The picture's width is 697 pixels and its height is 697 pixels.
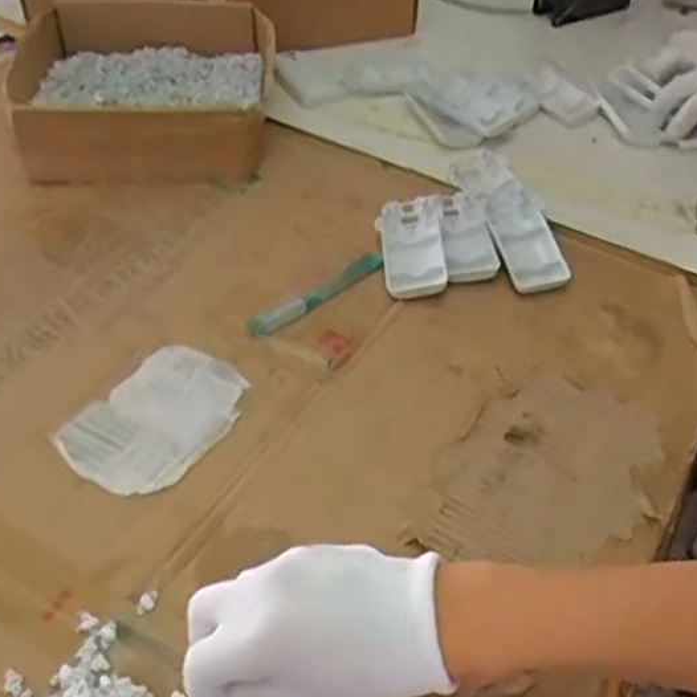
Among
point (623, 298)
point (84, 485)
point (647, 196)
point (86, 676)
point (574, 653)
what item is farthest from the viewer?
point (647, 196)

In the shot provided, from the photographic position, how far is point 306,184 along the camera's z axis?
2.441 feet

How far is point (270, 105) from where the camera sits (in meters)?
0.807

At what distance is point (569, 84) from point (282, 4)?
301mm

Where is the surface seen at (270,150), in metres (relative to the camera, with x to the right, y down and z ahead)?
(-0.067, -0.173, 0.773)

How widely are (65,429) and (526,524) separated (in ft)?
0.940

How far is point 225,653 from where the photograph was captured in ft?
1.294

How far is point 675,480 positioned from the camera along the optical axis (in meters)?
0.550

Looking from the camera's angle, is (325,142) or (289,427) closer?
(289,427)

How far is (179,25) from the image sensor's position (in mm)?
844

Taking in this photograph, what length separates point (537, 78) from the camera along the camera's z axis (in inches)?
33.51

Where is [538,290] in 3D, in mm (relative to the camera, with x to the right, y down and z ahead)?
(141, -43, 656)

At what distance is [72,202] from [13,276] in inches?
3.64

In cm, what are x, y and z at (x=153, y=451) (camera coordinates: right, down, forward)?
(-11.8, 6.2, 54.8)

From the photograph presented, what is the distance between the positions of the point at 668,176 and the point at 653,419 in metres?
0.273

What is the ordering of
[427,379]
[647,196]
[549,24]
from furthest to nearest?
[549,24], [647,196], [427,379]

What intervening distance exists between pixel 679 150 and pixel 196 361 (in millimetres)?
475

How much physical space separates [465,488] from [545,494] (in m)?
0.049

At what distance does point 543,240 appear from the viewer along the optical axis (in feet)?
2.232

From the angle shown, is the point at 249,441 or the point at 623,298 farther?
the point at 623,298

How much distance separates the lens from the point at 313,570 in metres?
0.404

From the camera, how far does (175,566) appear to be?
494 millimetres

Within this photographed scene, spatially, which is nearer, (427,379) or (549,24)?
(427,379)
